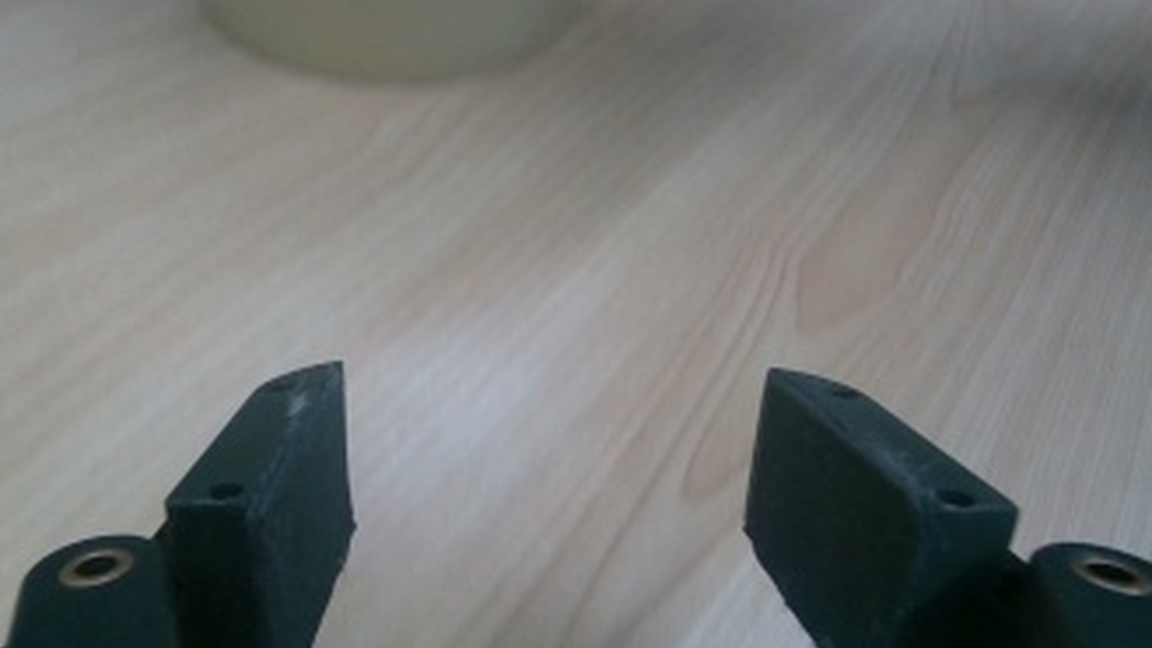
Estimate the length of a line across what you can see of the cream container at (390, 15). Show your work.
Physical size ≈ 10.9 cm
Edge pixels: (222, 29), (561, 29)
Size in pixels = 561 - 222 = 339 px
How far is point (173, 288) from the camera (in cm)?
17.8
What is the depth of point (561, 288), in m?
0.185
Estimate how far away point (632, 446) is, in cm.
15.8
